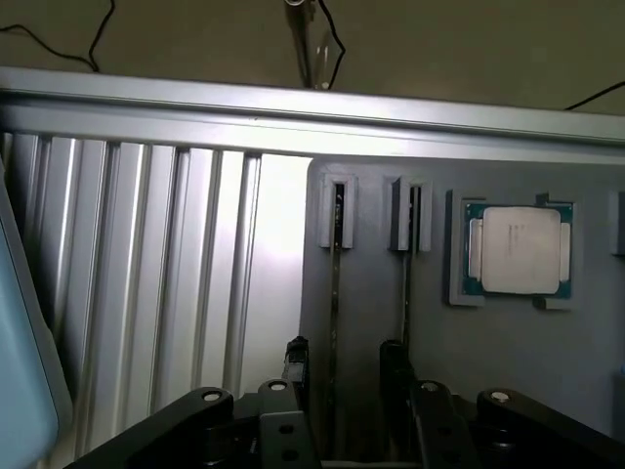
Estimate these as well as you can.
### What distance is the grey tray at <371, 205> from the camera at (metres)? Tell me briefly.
The depth of the grey tray at <371, 205> is 0.20 metres.

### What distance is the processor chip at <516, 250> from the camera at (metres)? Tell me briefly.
The depth of the processor chip at <516, 250> is 0.19 metres.

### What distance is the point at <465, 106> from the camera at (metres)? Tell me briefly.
The depth of the point at <465, 106> is 0.21 metres.

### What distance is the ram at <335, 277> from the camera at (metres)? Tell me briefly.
The depth of the ram at <335, 277> is 0.20 metres.

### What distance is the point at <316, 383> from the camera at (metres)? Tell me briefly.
The depth of the point at <316, 383> is 0.20 metres.

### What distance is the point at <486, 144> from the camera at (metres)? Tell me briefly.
The depth of the point at <486, 144> is 0.21 metres.

